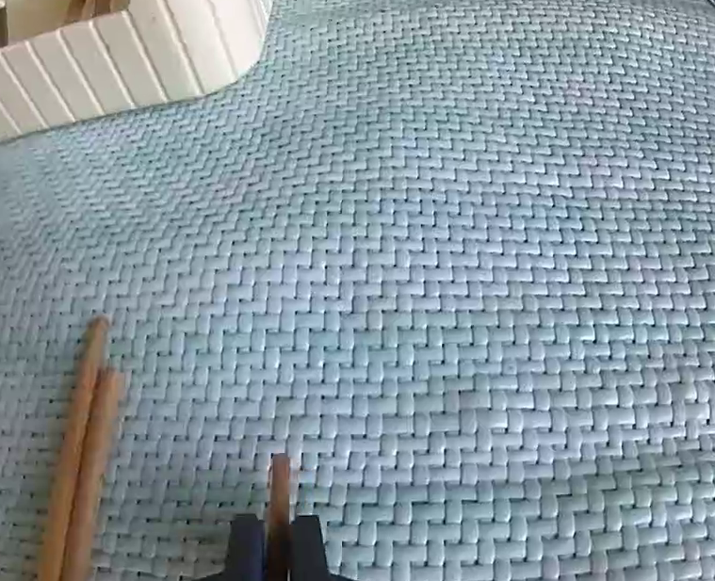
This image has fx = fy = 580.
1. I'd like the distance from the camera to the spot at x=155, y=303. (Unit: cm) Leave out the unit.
16.7
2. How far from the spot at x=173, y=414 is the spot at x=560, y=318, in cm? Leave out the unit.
10.8
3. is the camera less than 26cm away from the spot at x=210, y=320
yes
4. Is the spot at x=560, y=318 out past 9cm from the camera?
yes
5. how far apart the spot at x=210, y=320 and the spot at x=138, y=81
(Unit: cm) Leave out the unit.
10.8
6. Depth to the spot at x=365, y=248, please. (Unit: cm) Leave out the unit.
17.0
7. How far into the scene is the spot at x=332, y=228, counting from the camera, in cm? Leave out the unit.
17.5
